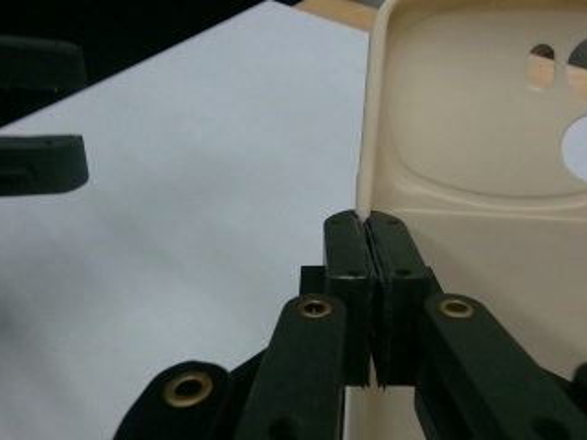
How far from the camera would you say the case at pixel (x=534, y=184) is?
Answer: From the lens, the case at pixel (x=534, y=184) is about 12.7 centimeters away.
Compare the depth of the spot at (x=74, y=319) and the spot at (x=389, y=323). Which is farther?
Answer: Of the pair the spot at (x=74, y=319) and the spot at (x=389, y=323), the one farther out is the spot at (x=74, y=319).
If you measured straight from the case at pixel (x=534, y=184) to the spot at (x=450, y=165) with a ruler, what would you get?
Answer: In the real scene, the case at pixel (x=534, y=184) and the spot at (x=450, y=165) are separated by 2.8 centimeters, point to point.
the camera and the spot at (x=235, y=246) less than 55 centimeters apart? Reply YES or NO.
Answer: YES.
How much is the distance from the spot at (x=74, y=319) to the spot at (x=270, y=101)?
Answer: Straight-line distance, the spot at (x=74, y=319) to the spot at (x=270, y=101): 24.4 centimeters.
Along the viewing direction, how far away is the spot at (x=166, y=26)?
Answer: Looking through the camera, the spot at (x=166, y=26) is about 115.6 centimeters away.
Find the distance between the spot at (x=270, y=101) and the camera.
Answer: The depth of the spot at (x=270, y=101) is 38.3 centimeters.
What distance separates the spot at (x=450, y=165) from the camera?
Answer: Relative to the camera, the spot at (x=450, y=165) sits at a depth of 13.3 centimeters.
